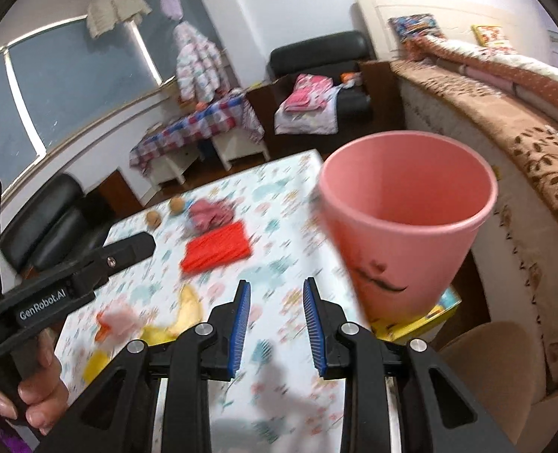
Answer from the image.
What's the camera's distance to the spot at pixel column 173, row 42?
About 164.5 centimeters.

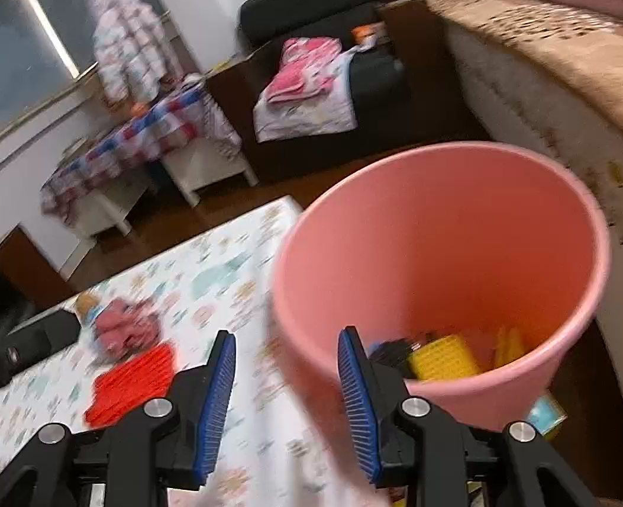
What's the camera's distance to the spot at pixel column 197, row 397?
About 8.2 centimeters.

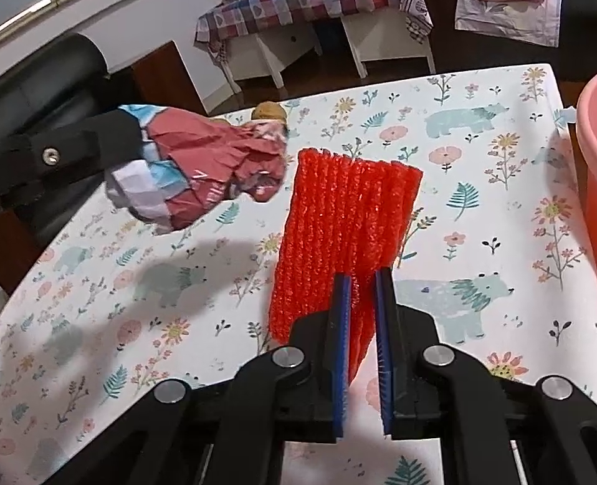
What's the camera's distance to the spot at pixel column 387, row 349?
About 8.7 centimeters.

